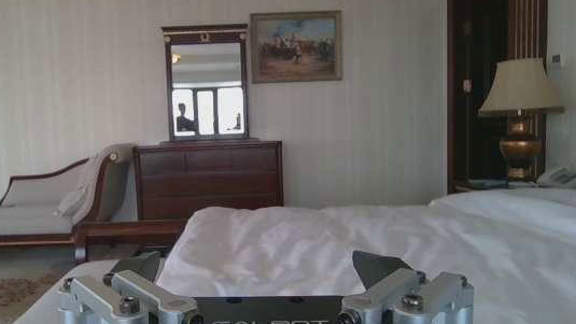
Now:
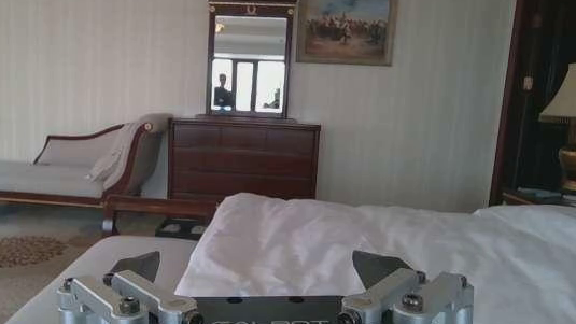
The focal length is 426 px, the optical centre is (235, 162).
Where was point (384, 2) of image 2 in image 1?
[330, 21]
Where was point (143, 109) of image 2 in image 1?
[107, 141]
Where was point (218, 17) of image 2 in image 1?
[173, 47]
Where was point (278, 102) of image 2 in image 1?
[239, 125]
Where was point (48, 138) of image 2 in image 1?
[12, 179]
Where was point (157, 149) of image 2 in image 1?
[124, 180]
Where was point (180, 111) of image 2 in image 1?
[144, 140]
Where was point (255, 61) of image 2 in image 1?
[214, 89]
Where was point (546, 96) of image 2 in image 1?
[484, 95]
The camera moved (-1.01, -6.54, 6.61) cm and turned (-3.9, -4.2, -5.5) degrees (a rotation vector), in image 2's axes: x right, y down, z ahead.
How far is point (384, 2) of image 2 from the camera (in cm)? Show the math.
Match in image 1: (330, 21)
Lens distortion: small
Corrected for the turn = (330, 21) rotated by (3.9, 4.2, 5.5) degrees = (381, -3)
Disparity in y = -3 - 2 = -5 px, too small to triangulate
Depth by eye ~ 346.8 cm
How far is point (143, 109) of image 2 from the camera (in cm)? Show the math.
Match in image 1: (107, 141)
Lens distortion: small
Corrected for the turn = (107, 141) rotated by (3.9, 4.2, 5.5) degrees = (144, 102)
Disparity in y = 102 - 109 = -7 px, too small to triangulate
Depth by eye ~ 368.8 cm
